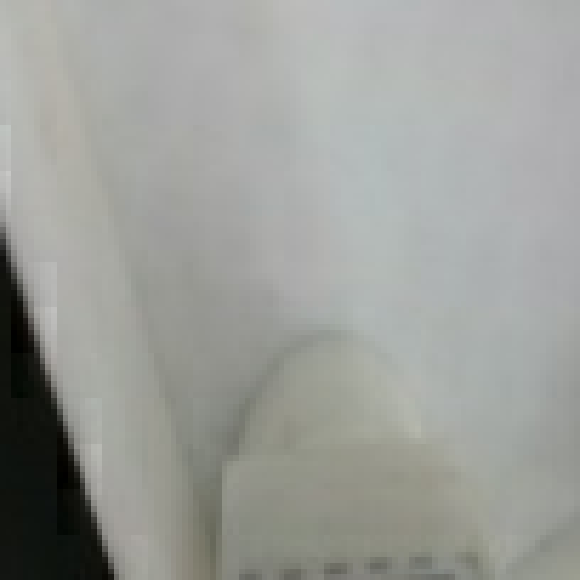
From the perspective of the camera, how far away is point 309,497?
9.7cm

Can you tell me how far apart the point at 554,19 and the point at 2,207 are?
8.0cm

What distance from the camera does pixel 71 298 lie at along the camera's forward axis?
113 mm

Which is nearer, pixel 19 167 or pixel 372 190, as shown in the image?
pixel 19 167

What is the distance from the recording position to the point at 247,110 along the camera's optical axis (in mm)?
135

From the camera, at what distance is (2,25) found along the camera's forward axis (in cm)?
11.0

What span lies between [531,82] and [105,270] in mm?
65

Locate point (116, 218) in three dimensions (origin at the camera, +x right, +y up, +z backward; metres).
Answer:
(-0.026, 0.006, -0.137)

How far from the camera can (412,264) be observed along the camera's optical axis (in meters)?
0.139

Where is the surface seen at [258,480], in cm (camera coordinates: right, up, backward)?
(-0.3, -1.2, -10.0)

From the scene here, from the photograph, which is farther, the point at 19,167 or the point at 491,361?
the point at 491,361

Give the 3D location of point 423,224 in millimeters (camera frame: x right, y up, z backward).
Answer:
(21, 6, -139)

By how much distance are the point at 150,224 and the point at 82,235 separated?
0.016 meters

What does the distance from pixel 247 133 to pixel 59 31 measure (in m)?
0.028

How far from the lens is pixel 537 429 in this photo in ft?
0.471

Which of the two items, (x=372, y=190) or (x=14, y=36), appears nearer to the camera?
(x=14, y=36)

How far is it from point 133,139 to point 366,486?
55mm

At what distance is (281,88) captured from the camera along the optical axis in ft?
0.443

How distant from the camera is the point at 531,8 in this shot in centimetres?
13.5

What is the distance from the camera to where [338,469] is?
101 mm
